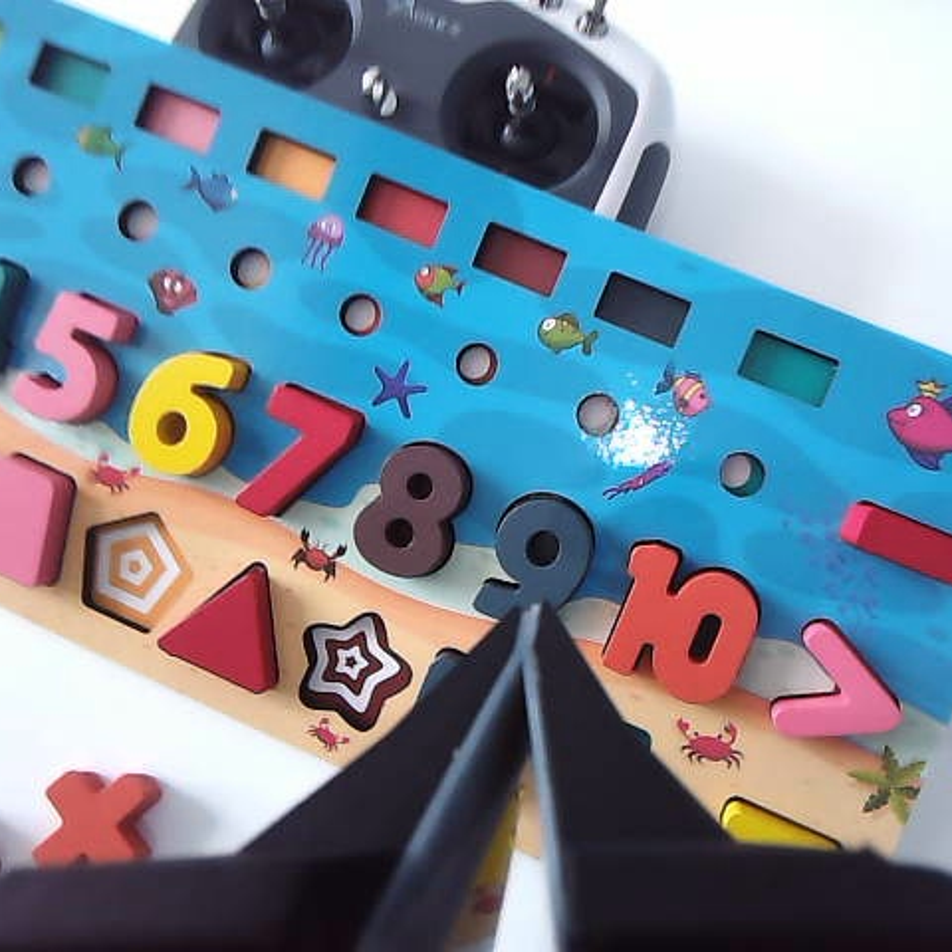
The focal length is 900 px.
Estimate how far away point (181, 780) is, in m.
0.27
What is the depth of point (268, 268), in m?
0.28
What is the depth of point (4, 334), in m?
0.28
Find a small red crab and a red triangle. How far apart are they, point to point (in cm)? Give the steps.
Small red crab: at (705, 744), depth ≈ 25.9 cm
Red triangle: at (225, 635), depth ≈ 26.6 cm
Difference in the image plane ≈ 14.4 cm
Depth difference = 26.6 - 25.9 = 0.7 cm
Straight-line distance = √(difference in the image plane² + depth difference²) = √(14.4² + 0.7²) = 14.4 cm
